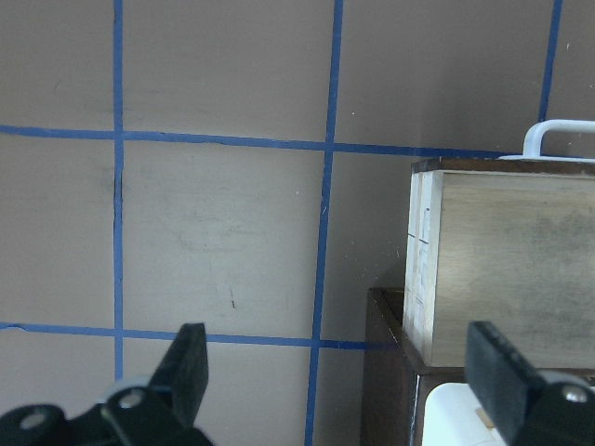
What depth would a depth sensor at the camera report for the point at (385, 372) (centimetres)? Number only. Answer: 41.3
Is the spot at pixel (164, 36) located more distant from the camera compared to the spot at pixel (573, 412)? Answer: yes
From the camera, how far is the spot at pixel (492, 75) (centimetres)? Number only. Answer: 48.9
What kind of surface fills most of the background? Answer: A grey surface with a blue grid
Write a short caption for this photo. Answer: Robot gripper beside a wooden box
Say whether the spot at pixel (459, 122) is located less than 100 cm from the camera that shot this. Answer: yes
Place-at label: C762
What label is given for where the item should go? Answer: C762
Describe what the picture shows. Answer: A gripper's dark fingers reach in from the bottom edge, with a wooden box-like object on the right and a grey surface crossed by blue lines behind it.
